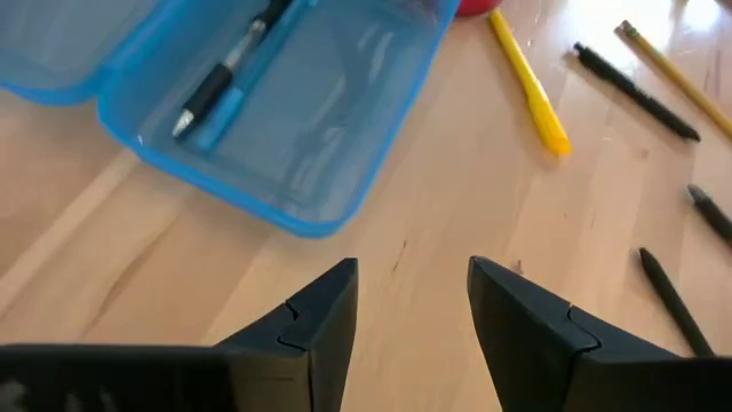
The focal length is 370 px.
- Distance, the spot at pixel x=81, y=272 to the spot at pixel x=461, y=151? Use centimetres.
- approx. 23.3 centimetres
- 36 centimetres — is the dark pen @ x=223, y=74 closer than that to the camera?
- yes
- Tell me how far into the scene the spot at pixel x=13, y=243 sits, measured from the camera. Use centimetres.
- approx. 17.1 centimetres
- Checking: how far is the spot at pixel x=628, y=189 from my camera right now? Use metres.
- approx. 0.302 metres
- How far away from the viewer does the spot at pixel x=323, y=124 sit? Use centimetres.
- approx. 23.6 centimetres
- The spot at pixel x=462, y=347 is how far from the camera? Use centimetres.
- approx. 22.1 centimetres
